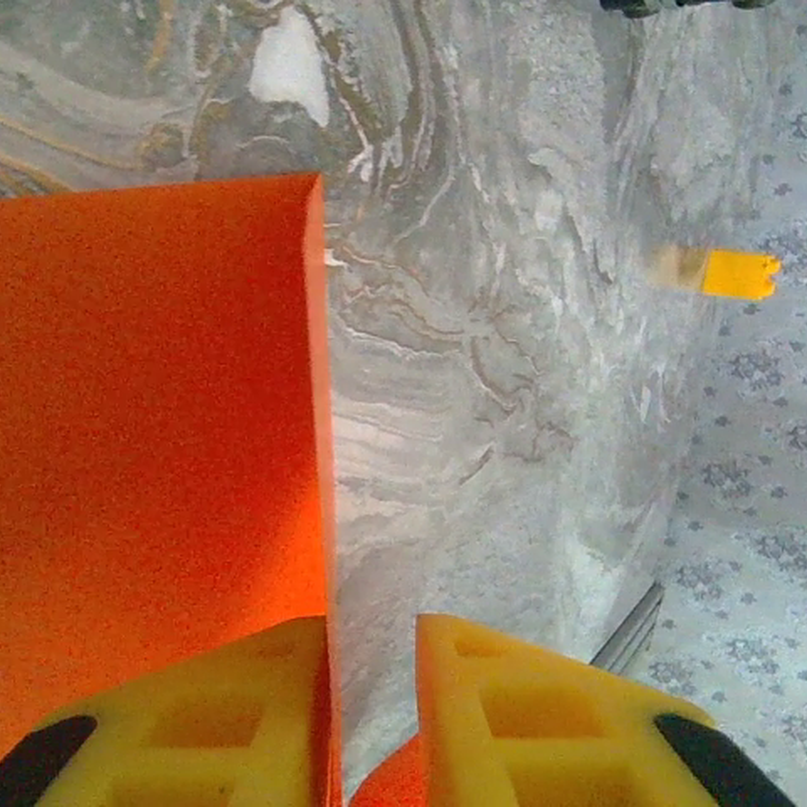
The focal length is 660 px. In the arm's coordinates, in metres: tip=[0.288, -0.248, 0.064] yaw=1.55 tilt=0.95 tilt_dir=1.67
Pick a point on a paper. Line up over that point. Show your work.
Paper: at (71, 473)
Going straight down, the gripper lands at: (166, 549)
Offset right in the picture: about -0.014 m
Offset up in the picture: about 0.021 m
Picture right, in the arm's axes = (cos(yaw), sin(yaw)) = (cos(1.55), sin(1.55)) = (0.021, 1.000)
Picture up, in the arm's axes = (-sin(yaw), cos(yaw)) = (-1.000, 0.021)
Move = offset right * picture right + offset up * picture up = -0.014 * (0.021, 1.000) + 0.021 * (-1.000, 0.021) = (-0.021, -0.014) m
Target = tip + move = (0.288, -0.248) + (-0.021, -0.014) = (0.267, -0.262) m
Distance to move = sqrt((-0.021)^2 + (-0.014)^2) = 0.025 m
Lined up before moving (within 0.02 m)? 0.025 >= 0.02, so no
